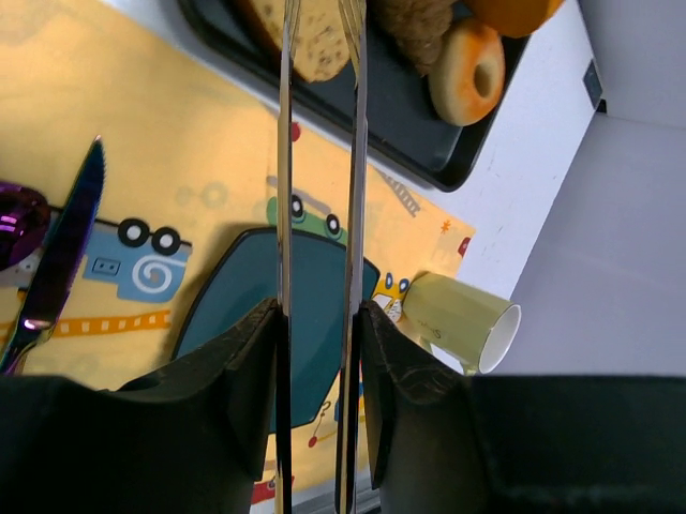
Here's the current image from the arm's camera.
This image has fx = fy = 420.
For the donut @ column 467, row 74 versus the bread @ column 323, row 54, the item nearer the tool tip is the bread.
